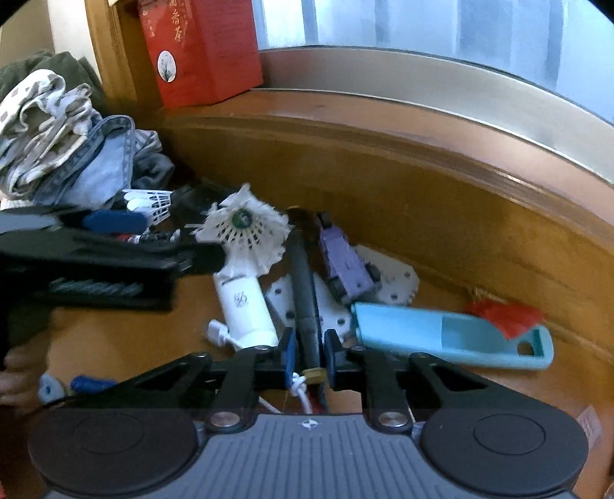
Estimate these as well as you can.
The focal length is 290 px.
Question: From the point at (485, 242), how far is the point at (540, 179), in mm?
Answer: around 59 millimeters

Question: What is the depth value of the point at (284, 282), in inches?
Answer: around 8.2 inches

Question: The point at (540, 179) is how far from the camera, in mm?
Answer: around 132 millimeters

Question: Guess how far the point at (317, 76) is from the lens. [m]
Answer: around 0.289 meters

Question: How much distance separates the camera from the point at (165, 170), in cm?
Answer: around 27.7 centimeters

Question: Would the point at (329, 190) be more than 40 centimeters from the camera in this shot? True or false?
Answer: false

